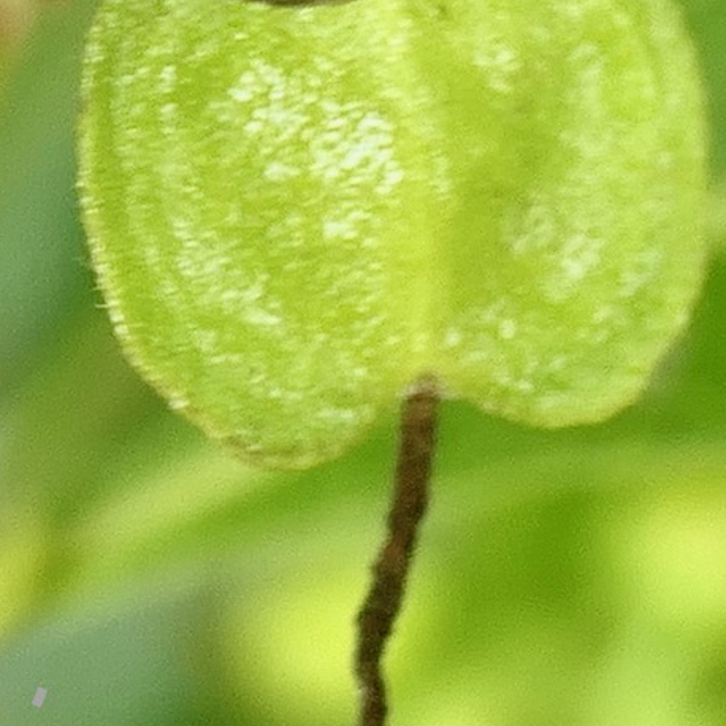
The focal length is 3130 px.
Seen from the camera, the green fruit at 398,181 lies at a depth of 3 inches.
